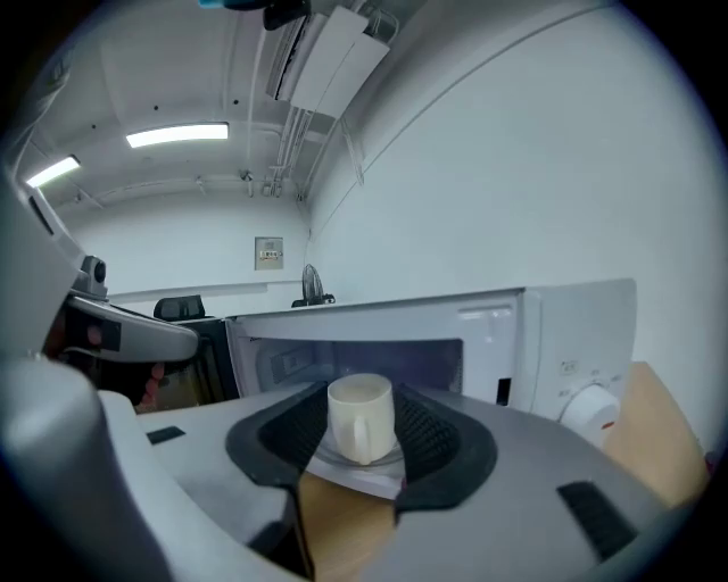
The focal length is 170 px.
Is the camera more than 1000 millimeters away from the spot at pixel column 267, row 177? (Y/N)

Y

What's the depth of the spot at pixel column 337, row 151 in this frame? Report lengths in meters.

It's about 1.68 meters away.

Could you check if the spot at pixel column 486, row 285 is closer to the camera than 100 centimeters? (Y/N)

Y

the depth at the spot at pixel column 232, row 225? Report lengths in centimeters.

It's 212 centimeters away.

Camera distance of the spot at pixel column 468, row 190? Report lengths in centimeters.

About 62 centimeters from the camera.

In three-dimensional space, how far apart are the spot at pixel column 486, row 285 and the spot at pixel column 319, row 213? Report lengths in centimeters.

About 230 centimeters.

